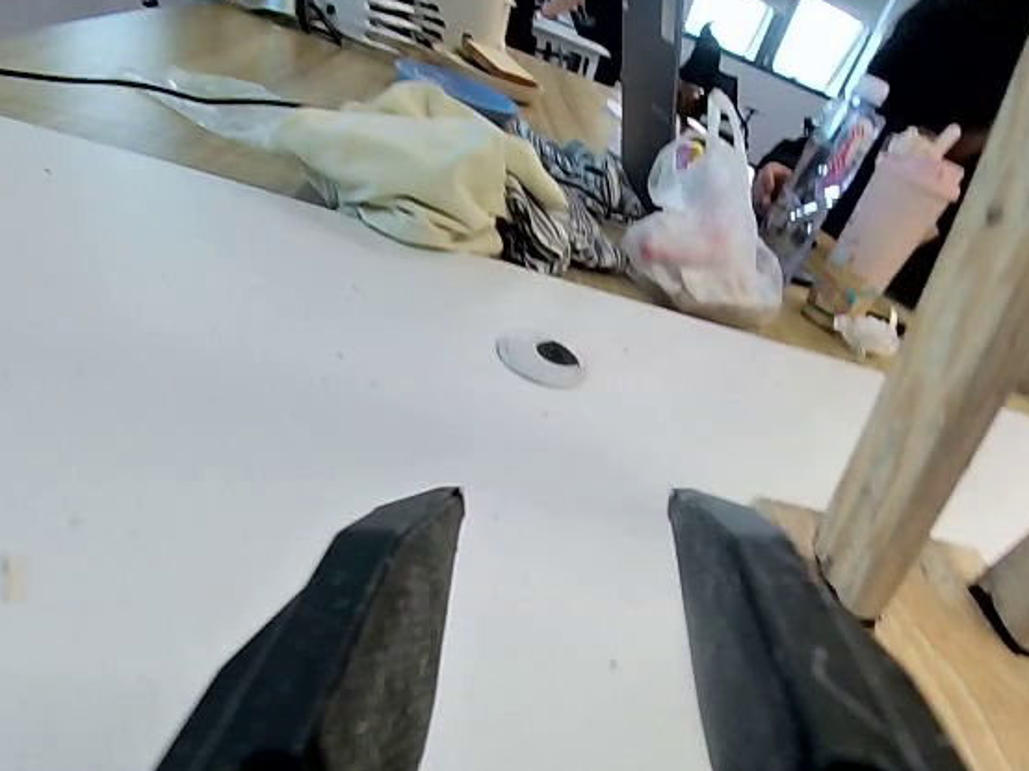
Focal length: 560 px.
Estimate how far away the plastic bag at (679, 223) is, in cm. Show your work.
Actual size: about 12.2 cm
Edge pixels: (625, 240), (751, 203)
Size in the image = sqrt((751 - 625)^2 + (240 - 203)^2) = 131 px
Depth = focal length * actual size / size in the image = 560 * 12.2 / 131 = 52.2 cm
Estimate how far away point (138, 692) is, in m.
0.152
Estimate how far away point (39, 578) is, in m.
0.164
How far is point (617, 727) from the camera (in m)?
0.188
